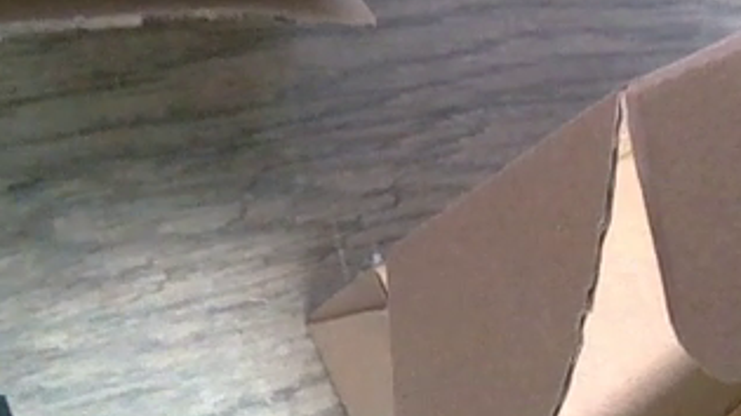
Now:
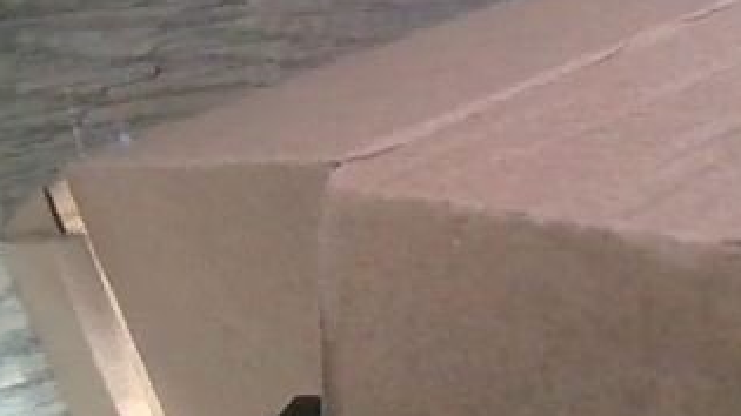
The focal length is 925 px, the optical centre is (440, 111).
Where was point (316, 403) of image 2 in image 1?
on the gripper
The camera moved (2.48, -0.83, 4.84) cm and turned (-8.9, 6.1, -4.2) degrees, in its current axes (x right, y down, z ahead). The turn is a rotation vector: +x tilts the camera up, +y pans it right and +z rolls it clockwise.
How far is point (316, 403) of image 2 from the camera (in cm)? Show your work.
In image 1: it moves with the camera, so can't triangulate
Estimated depth ≈ 8.8 cm
